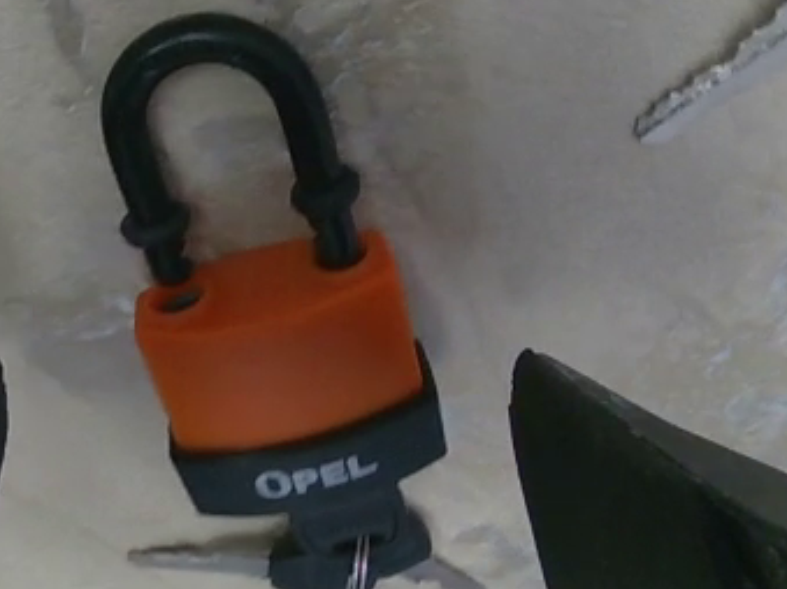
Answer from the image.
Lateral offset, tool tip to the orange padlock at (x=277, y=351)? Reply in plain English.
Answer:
About 3 millimetres right, I think.
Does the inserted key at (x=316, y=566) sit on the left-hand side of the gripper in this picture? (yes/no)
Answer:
no
